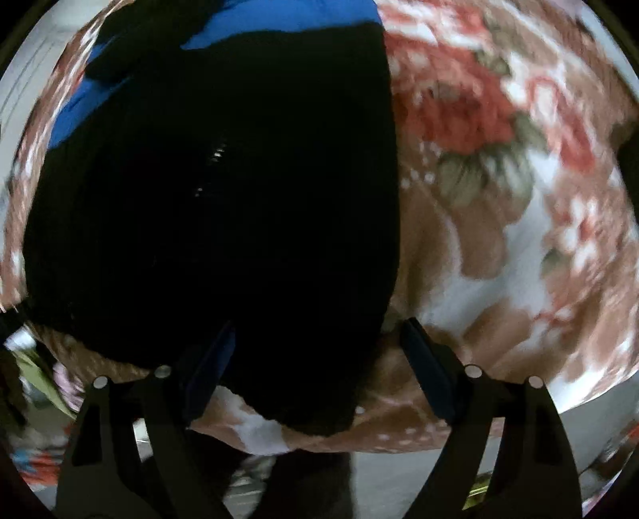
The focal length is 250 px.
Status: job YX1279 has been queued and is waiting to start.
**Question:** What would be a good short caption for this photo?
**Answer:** Gripper reaching for dark and floral fabrics

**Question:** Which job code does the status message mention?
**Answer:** The status message mentions job YX1279.

**Question:** What's the distance to the blanket located at (499, 238) from the camera position?
**Answer:** Approximately 0.106 metres.

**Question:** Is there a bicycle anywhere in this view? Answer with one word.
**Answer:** No

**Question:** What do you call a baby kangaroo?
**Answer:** A joey

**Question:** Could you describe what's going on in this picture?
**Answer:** A black gripper with two fingers is reaching toward a shiny fabric with a floral pattern in red, white and brown. A large piece of black fabric with some blue near its top lies over the floral material. Parts of a cluttered, light-coloured floor area show around the edges.

